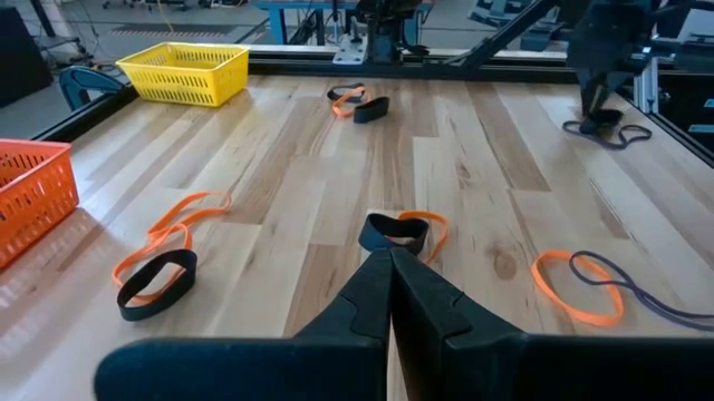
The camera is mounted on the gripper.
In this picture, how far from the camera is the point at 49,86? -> roughly 298.2 centimetres
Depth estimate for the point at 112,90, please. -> roughly 50.6 centimetres
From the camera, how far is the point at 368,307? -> roughly 6.8 centimetres
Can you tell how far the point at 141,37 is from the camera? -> roughly 372.5 centimetres
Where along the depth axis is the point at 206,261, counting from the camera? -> roughly 27.8 centimetres
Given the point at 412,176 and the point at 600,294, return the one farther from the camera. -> the point at 412,176
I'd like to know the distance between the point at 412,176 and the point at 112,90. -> roughly 44.7 centimetres
